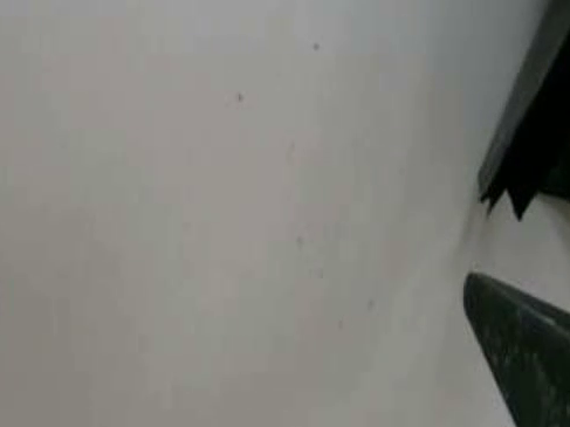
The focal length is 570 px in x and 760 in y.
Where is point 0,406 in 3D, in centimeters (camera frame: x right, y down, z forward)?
(-31.1, 15.8, 57.6)

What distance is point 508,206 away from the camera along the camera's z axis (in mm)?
569

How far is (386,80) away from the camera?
536mm

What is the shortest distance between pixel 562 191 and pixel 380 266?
15.8 centimetres

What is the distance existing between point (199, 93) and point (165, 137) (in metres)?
0.044

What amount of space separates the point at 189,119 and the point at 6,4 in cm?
18.2

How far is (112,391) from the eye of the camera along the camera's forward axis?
22.91 inches

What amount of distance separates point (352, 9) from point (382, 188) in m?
0.123

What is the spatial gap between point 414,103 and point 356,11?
0.081m

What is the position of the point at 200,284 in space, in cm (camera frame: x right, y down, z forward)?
(-8.4, 5.3, 56.4)

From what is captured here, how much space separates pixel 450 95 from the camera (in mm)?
543

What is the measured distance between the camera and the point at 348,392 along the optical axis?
0.600m

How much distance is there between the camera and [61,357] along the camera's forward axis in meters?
0.569

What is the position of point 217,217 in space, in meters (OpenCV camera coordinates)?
(-0.066, 0.002, 0.550)

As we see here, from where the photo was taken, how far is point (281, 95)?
53.1 centimetres

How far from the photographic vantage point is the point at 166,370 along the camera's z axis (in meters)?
0.581

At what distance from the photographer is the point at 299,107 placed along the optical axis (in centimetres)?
53.4

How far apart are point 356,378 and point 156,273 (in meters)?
0.219
